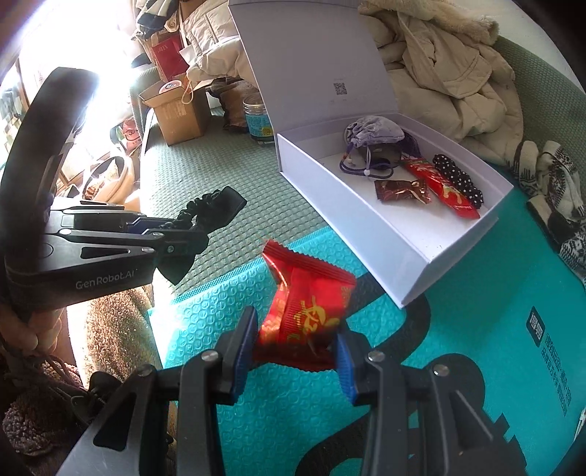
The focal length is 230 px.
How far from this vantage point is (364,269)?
187 mm

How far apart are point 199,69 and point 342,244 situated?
338mm

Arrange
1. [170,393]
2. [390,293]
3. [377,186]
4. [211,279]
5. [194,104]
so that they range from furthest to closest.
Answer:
[194,104], [377,186], [211,279], [390,293], [170,393]

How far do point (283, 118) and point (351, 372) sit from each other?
0.264 m

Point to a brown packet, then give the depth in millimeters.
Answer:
(401, 190), 220 millimeters

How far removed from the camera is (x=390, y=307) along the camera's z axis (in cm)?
16.6

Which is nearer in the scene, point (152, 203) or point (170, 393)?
point (170, 393)

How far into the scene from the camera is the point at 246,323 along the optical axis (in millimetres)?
98

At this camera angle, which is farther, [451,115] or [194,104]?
[194,104]

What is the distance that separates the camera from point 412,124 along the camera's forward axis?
0.915 feet

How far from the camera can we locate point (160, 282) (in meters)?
0.193

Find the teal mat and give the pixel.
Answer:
[476, 348]

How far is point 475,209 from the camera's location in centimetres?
21.2

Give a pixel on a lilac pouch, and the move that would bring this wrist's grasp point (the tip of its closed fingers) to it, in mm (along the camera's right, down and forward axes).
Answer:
[374, 130], offset (93, -174, 91)

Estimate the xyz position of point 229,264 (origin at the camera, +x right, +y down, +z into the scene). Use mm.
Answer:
(-58, 14, 201)

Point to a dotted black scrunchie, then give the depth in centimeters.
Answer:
[458,179], 22.4 centimeters

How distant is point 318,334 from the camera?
0.095 m

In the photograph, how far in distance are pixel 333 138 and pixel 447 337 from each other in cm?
27.1

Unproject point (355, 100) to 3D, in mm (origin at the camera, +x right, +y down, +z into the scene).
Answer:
(89, -213, 259)

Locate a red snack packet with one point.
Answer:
(308, 308)

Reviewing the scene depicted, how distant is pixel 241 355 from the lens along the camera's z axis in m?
0.080

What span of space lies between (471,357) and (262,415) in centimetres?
17.2
